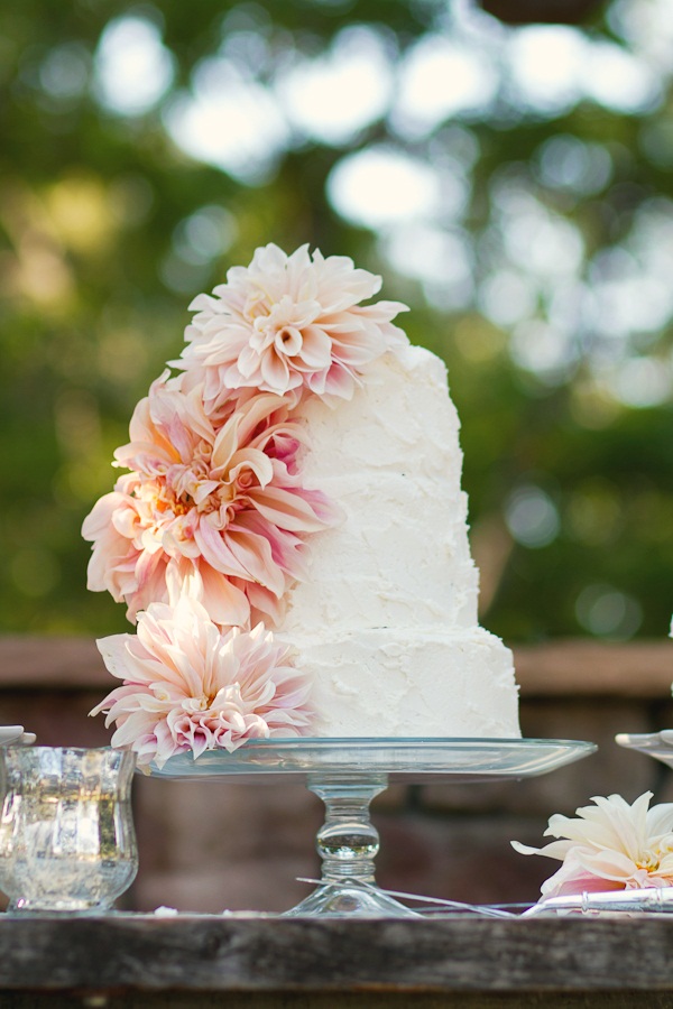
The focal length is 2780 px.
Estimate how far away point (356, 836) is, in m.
1.861
